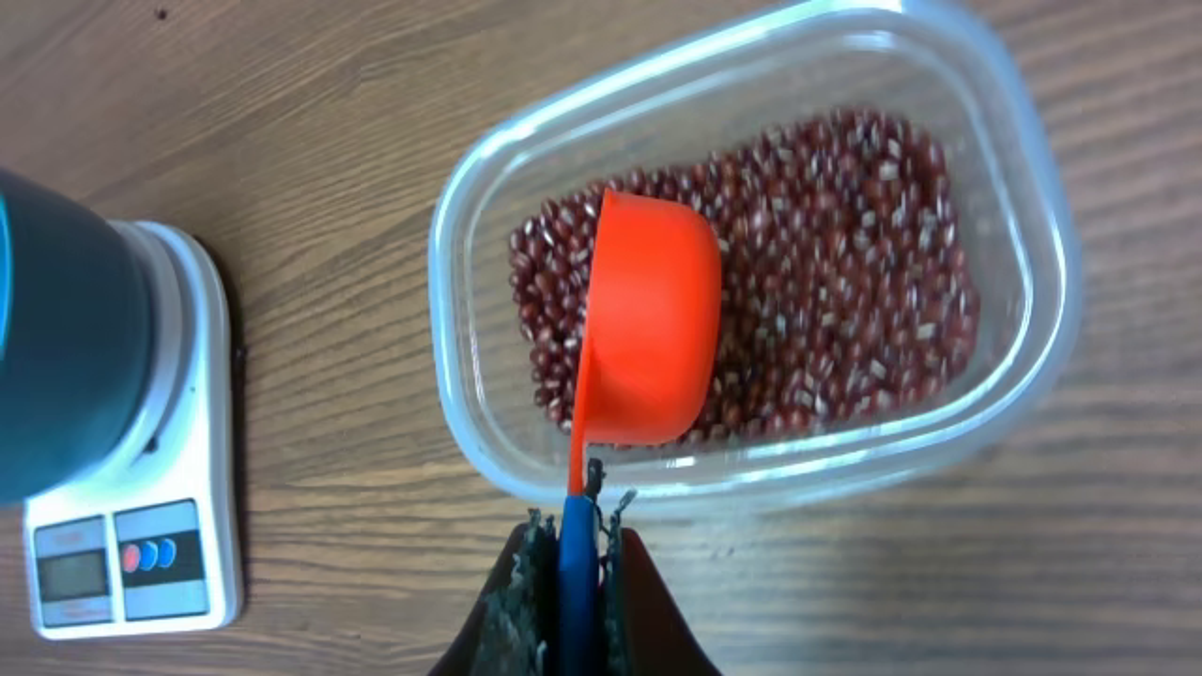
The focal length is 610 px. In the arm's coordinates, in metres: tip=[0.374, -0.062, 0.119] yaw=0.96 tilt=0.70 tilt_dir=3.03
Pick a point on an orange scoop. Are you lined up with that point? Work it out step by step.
Orange scoop: at (658, 261)
Where the gripper would land if lowered straight down: (735, 493)
Error right in the picture ≈ 0.002 m
Error up in the picture ≈ 0.056 m
Picture right, in the arm's axes = (cos(yaw), sin(yaw)) = (cos(0.96), sin(0.96)) = (0.574, 0.819)
Picture up, in the arm's axes = (-sin(yaw), cos(yaw)) = (-0.819, 0.574)
Move = error right × picture right + error up × picture up = 0.002 × (0.574, 0.819) + 0.056 × (-0.819, 0.574) = (-0.045, 0.034) m
New position = tip + move = (0.374, -0.062) + (-0.045, 0.034) = (0.329, -0.028) m
Length of the move = √((-0.045)² + 0.034²) = 0.056 m
Lined up (within 0.02 m)? 0.056 ≥ 0.02, so no
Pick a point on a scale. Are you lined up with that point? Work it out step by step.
Scale: at (132, 532)
Where the gripper would land if lowered straight down: (735, 493)
Error right in the picture ≈ -0.306 m
Error up in the picture ≈ -0.030 m
Picture right, in the arm's axes = (cos(yaw), sin(yaw)) = (cos(0.96), sin(0.96)) = (0.574, 0.819)
Picture up, in the arm's axes = (-sin(yaw), cos(yaw)) = (-0.819, 0.574)
Move = error right × picture right + error up × picture up = -0.306 × (0.574, 0.819) + (-0.030) × (-0.819, 0.574) = (-0.151, -0.268) m
New position = tip + move = (0.374, -0.062) + (-0.151, -0.268) = (0.223, -0.330) m
Length of the move = √((-0.151)² + (-0.268)²) = 0.308 m
Lined up (within 0.02 m)? 0.308 ≥ 0.02, so no
